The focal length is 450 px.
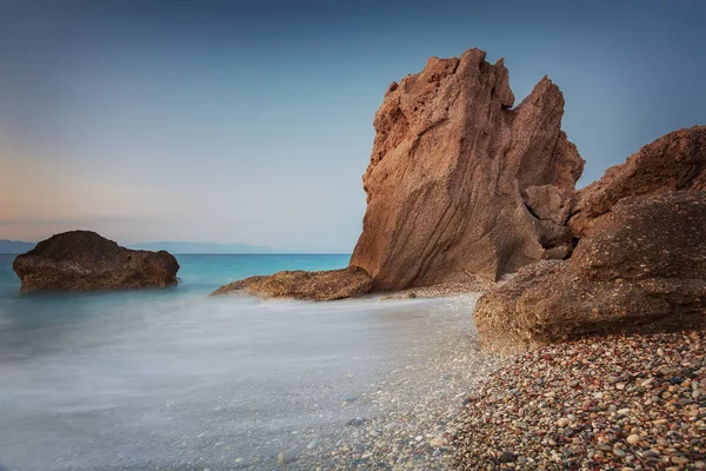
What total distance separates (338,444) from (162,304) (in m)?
12.8

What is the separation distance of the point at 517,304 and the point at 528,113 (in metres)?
11.9

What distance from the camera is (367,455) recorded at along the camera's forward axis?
10.6 ft

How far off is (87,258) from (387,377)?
1765cm

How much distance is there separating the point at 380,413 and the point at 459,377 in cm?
103

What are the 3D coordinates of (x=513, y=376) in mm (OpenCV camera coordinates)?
(1462, 1279, 4137)

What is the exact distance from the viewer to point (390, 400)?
4.16 metres

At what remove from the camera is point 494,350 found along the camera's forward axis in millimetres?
5133

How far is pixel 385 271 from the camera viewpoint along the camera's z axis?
1327cm

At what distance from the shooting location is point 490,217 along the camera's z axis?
13242 mm

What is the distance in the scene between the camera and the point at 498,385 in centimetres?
403

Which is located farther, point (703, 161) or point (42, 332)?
point (42, 332)

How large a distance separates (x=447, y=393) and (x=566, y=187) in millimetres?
14456

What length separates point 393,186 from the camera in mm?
13594

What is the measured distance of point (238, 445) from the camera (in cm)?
361

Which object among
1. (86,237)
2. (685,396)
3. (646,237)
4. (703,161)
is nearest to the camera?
(685,396)

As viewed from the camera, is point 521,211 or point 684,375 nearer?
point 684,375

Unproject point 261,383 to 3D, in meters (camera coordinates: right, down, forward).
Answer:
(-1.04, 1.68, 5.17)

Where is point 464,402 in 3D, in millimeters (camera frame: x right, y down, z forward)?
(946, 1417, 3869)

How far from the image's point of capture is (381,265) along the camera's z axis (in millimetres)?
13219

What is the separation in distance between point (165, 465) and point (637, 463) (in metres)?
3.17

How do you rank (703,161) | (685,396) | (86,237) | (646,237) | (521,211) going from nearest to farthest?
(685,396) < (646,237) < (703,161) < (521,211) < (86,237)

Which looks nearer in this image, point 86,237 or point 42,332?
point 42,332
